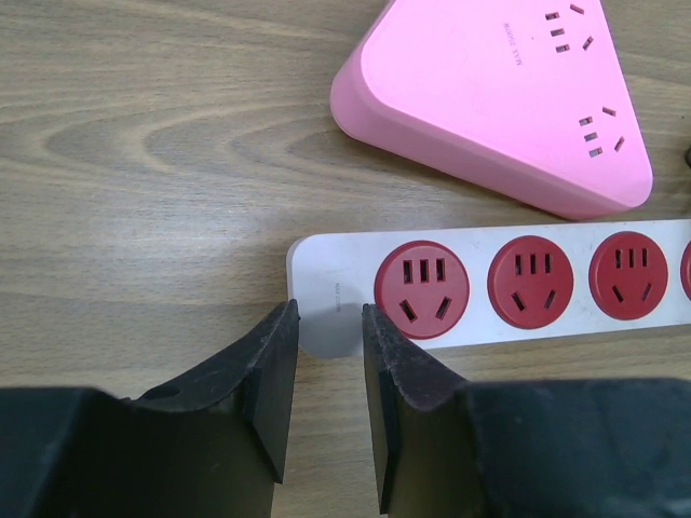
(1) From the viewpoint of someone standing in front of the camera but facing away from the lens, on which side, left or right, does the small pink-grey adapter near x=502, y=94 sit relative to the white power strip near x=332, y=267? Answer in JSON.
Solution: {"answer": "right"}
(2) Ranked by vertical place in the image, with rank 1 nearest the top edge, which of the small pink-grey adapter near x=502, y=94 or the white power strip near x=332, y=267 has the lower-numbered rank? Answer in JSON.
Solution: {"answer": "the small pink-grey adapter"}
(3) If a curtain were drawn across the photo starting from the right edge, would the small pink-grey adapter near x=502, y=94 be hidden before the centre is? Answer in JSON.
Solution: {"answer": "yes"}
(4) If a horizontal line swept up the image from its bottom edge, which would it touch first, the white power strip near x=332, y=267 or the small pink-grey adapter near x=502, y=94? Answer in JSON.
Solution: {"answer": "the white power strip"}
